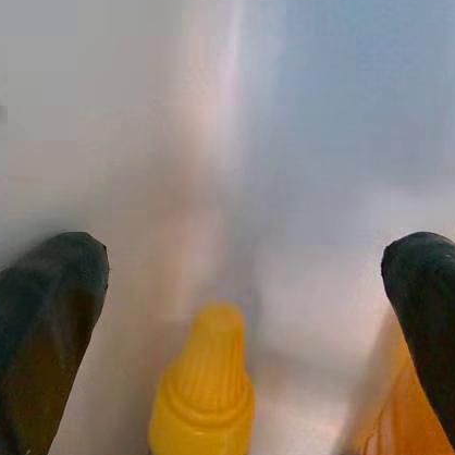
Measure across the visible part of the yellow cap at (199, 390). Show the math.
Physical size ≈ 2.8 cm
Endpoints: (161, 385), (252, 398)
Apparent size = √((252 - 161)² + (398 - 385)²) = 92 px
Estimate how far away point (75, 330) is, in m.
0.080
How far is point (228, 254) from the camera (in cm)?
15.8
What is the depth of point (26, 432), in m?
0.064
